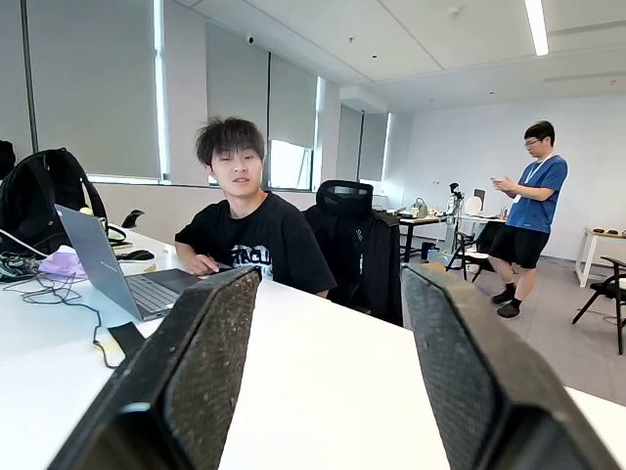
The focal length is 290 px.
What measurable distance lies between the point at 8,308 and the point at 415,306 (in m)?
0.80

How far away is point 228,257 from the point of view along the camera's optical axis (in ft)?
3.07

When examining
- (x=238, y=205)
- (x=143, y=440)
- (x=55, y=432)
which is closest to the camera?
(x=143, y=440)

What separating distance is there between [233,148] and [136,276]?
1.407 ft

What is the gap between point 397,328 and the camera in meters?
0.67

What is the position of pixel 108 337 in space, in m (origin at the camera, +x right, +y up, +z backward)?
(-0.370, -0.145, -0.514)

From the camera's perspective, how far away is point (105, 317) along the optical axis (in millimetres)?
572

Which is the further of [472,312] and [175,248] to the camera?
[175,248]

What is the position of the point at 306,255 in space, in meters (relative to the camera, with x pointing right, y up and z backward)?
(-0.045, -0.004, -0.887)

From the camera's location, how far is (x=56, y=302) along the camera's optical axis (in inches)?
24.15

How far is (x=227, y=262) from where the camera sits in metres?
0.94

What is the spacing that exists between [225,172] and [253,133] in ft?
0.46

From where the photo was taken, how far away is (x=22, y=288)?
650 millimetres

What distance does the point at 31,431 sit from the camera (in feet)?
1.07

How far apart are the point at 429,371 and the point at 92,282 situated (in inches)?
32.54

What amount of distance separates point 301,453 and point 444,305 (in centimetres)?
35.4

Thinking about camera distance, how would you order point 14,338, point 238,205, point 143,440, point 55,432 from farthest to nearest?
point 238,205
point 14,338
point 55,432
point 143,440

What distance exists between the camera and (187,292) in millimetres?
73

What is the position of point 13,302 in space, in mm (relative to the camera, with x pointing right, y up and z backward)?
(-621, -97, -590)

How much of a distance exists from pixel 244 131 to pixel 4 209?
2.580 feet

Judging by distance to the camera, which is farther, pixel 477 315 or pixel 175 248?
pixel 175 248

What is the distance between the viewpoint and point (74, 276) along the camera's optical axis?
0.74m

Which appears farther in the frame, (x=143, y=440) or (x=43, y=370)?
(x=43, y=370)
